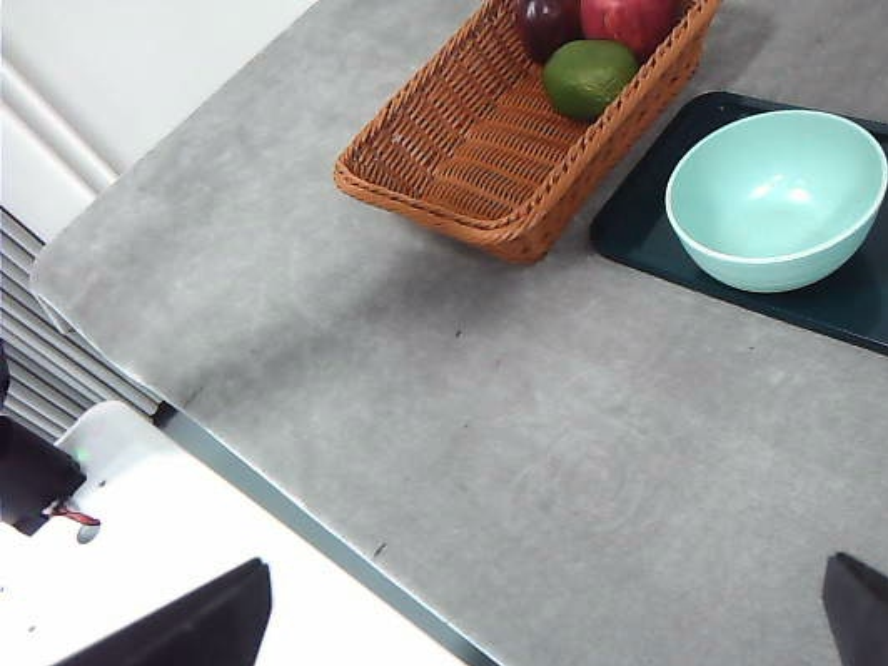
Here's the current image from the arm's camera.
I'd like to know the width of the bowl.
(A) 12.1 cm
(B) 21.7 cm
A

